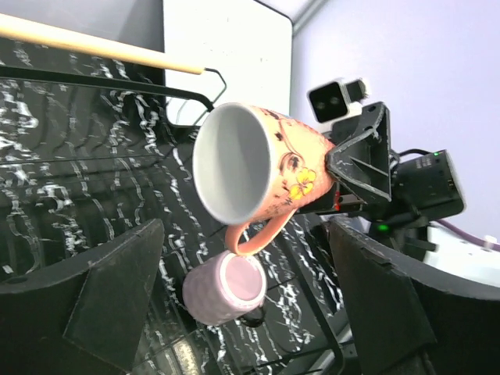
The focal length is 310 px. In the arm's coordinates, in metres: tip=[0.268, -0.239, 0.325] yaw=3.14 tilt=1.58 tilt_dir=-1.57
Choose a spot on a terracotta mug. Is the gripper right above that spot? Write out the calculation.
Terracotta mug: pixel (259, 168)
Where the gripper would land: (76, 352)
Gap right in the image: about 0.017 m
Gap up in the image: about 0.060 m
Image right, in the arm's axes = (cos(yaw), sin(yaw)) = (cos(3.14), sin(3.14)) = (-1.000, 0.002)
Image up, in the arm's axes = (-sin(yaw), cos(yaw)) = (-0.002, -1.000)
Move = gap right * image right + gap up * image up = 0.017 * (-1.000, 0.002) + 0.060 * (-0.002, -1.000) = (-0.017, -0.060) m
Goal = tip + move = (0.268, -0.239) + (-0.017, -0.060) = (0.251, -0.299) m
Distance to move = sqrt((-0.017)^2 + (-0.060)^2) = 0.062 m
Lined up (within 0.02 m)? 0.062 >= 0.02, so no
